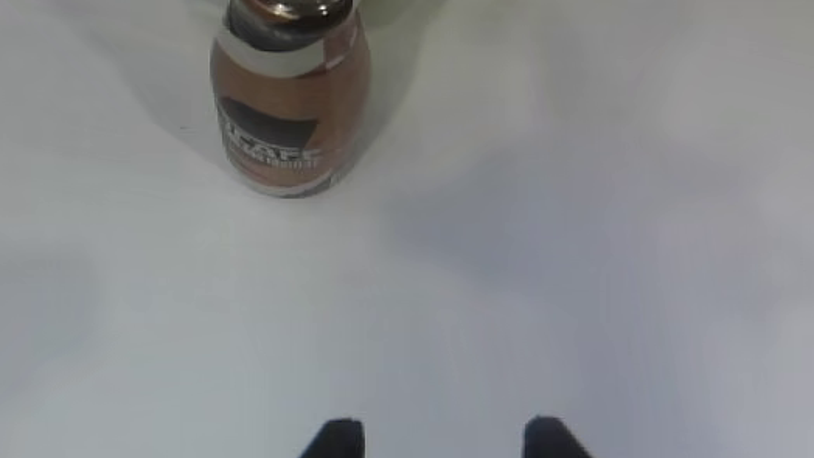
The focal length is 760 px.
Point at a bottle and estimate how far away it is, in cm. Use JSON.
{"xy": [292, 53], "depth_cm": 23.2}
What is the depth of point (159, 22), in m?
0.349
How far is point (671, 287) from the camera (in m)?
0.370
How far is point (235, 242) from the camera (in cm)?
33.5
